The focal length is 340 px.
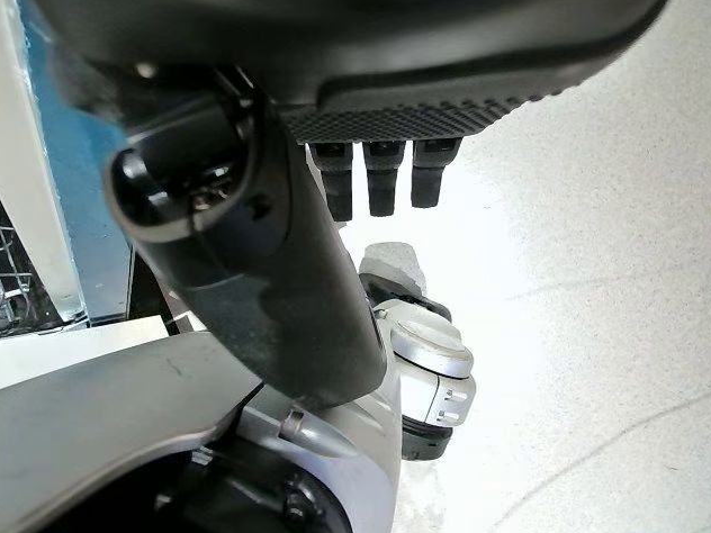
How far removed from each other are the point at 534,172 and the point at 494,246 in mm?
141

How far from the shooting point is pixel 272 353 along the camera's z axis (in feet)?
0.254

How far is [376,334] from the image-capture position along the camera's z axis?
0.385 ft

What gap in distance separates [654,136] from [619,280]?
0.787 ft

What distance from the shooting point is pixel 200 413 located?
9.2 centimetres

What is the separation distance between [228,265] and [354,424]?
8.8 cm

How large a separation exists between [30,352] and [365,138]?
530 millimetres

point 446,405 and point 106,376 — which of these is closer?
point 106,376

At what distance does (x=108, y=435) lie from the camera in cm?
7.4

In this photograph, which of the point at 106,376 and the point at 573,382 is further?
the point at 573,382

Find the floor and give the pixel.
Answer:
(583, 276)

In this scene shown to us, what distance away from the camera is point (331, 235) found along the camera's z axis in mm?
71

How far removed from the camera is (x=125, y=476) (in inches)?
2.71

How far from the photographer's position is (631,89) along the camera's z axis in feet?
1.867

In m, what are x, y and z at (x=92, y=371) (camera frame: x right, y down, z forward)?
(-0.079, 0.032, 0.102)

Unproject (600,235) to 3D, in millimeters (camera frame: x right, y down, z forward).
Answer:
(401, -50, 563)

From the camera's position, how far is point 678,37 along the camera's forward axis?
561 mm

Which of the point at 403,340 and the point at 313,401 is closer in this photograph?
the point at 313,401
